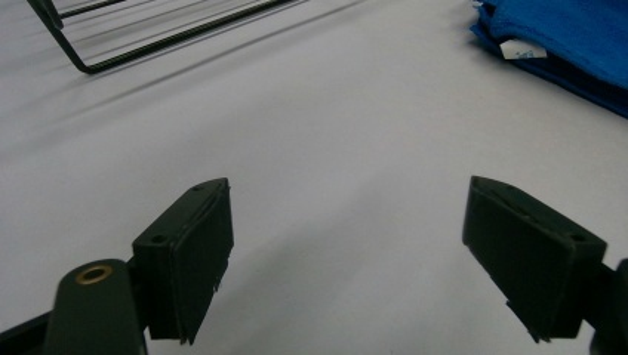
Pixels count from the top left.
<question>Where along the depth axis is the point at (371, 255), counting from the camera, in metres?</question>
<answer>It's about 0.136 metres away.</answer>
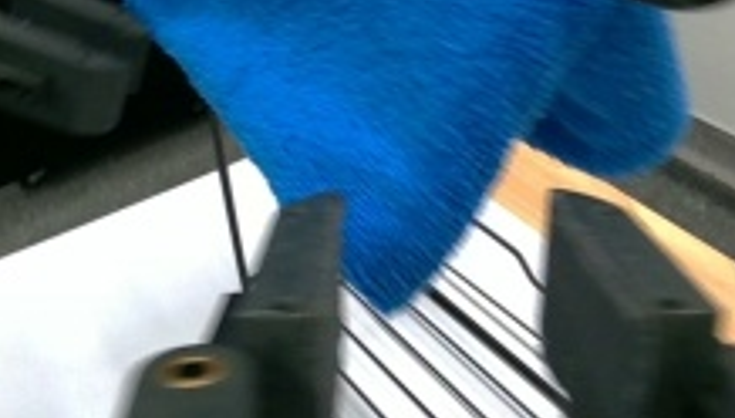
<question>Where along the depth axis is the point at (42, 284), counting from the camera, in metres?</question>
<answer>It's about 0.448 metres away.</answer>
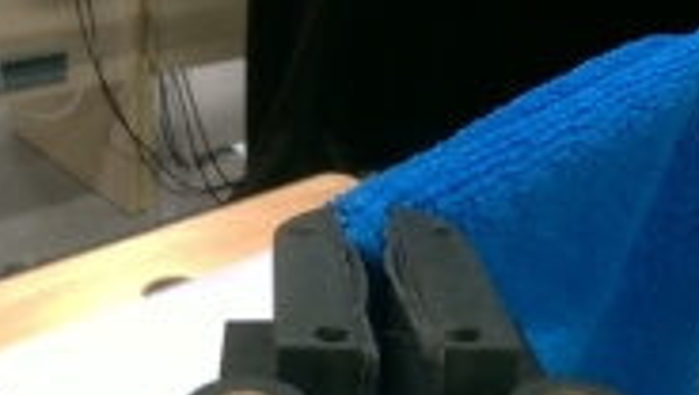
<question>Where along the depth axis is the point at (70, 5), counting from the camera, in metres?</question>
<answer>It's about 1.542 metres away.</answer>
